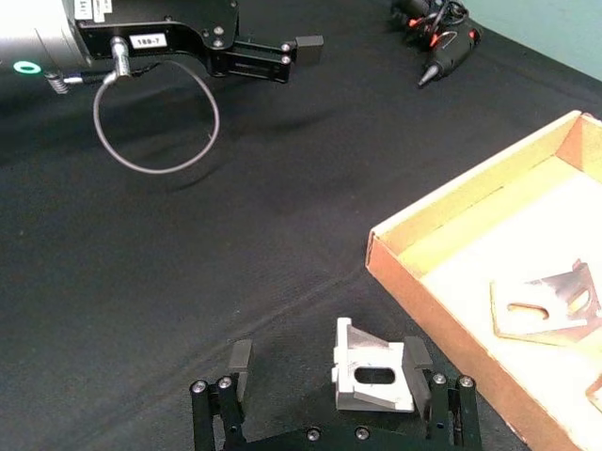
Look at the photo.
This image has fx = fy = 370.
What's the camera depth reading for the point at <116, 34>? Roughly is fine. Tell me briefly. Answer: 22 centimeters from the camera.
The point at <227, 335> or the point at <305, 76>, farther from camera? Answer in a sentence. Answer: The point at <305, 76> lies farther out.
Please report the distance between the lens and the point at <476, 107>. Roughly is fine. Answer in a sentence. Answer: That's 35 centimeters.
